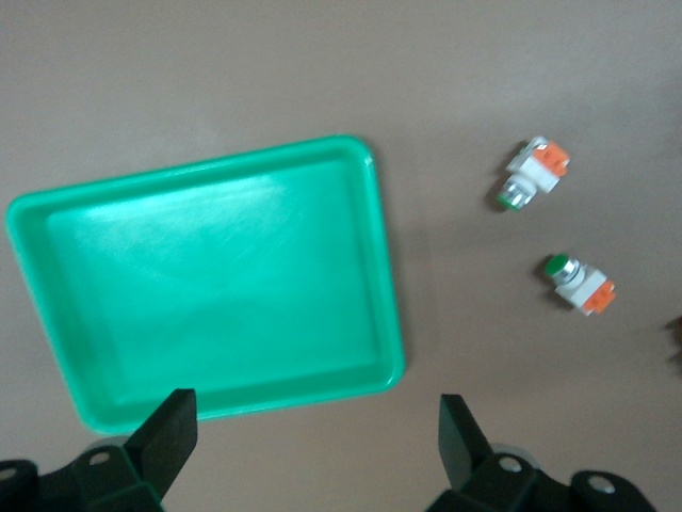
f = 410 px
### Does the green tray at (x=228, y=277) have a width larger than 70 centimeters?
no

